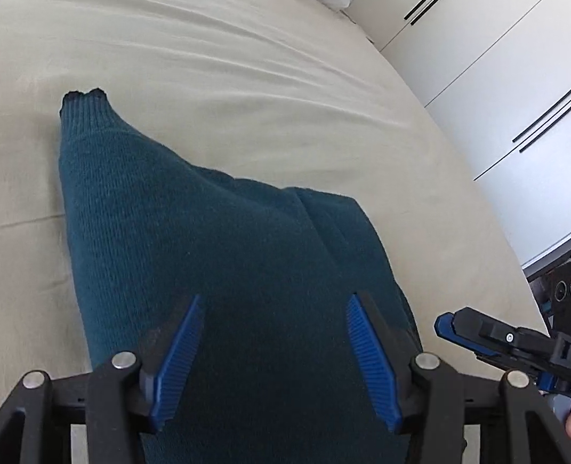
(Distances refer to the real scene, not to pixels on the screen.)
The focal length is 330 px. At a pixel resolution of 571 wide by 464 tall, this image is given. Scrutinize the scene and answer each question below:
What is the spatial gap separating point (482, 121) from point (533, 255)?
712 millimetres

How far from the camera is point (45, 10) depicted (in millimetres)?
227

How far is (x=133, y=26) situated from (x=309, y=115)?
0.260 meters

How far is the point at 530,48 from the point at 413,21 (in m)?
0.744

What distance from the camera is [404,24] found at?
1602mm

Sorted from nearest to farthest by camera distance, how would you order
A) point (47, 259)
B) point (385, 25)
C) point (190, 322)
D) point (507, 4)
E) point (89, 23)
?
point (190, 322) → point (47, 259) → point (89, 23) → point (507, 4) → point (385, 25)

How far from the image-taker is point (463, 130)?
1.462m

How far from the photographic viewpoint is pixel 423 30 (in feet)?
5.001

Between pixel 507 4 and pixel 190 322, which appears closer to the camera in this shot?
pixel 190 322

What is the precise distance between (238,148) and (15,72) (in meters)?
0.224

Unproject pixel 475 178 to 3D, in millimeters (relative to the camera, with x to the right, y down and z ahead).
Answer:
(968, -253, 1443)

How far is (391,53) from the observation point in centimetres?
170.5

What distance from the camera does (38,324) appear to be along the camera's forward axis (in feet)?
0.430

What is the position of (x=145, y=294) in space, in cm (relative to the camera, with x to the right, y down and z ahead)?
(-5.7, 2.6, 12.4)

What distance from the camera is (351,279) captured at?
0.229 metres

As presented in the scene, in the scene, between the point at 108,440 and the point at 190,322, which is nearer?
the point at 108,440

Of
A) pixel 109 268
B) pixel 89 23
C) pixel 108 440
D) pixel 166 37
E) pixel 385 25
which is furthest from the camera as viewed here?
pixel 385 25

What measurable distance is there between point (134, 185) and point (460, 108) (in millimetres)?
1753

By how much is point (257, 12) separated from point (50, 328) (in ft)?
2.175

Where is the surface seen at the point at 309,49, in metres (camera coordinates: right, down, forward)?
(0.051, -0.369, 0.590)

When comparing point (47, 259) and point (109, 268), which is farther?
point (47, 259)

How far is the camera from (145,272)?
5.04 inches

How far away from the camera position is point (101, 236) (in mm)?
128
